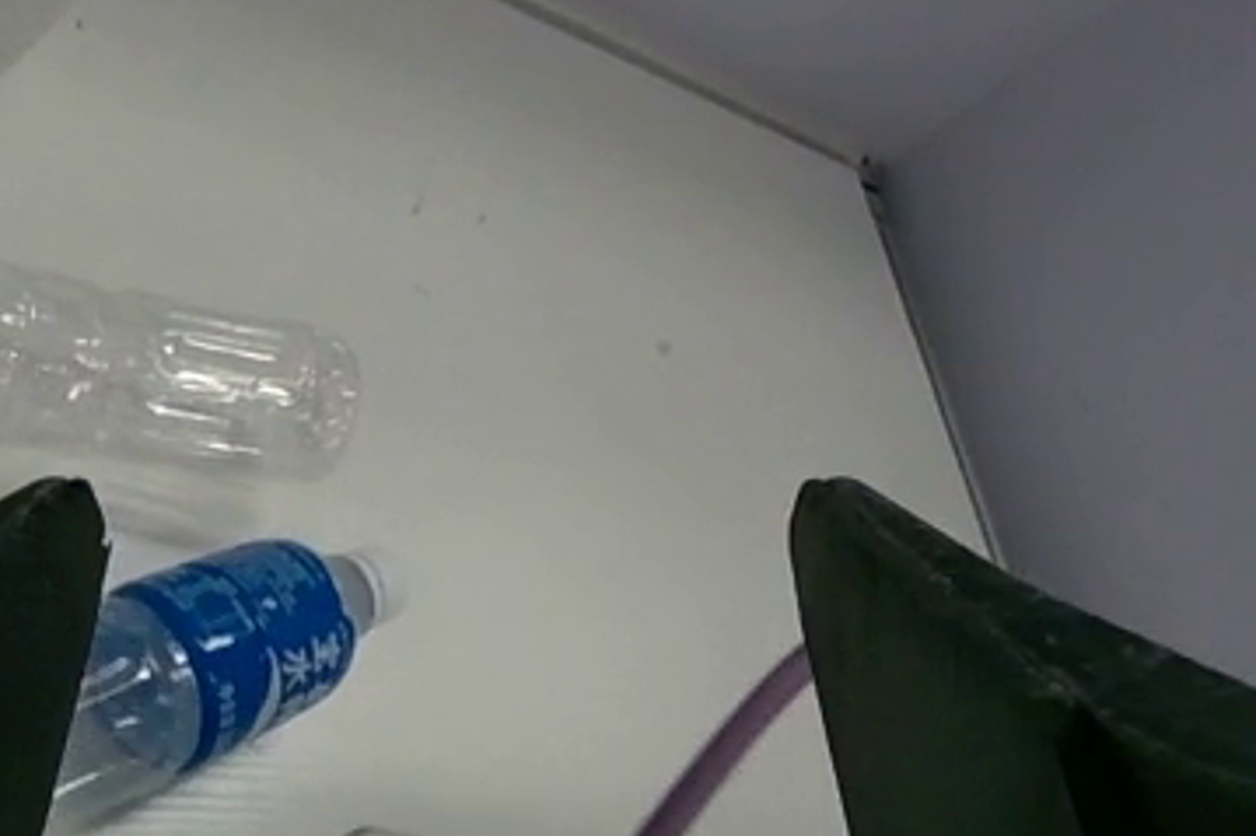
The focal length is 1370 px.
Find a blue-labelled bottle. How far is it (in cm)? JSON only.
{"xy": [190, 669], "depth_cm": 42.3}
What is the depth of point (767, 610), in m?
0.721
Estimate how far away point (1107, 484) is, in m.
0.918
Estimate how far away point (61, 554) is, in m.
0.136
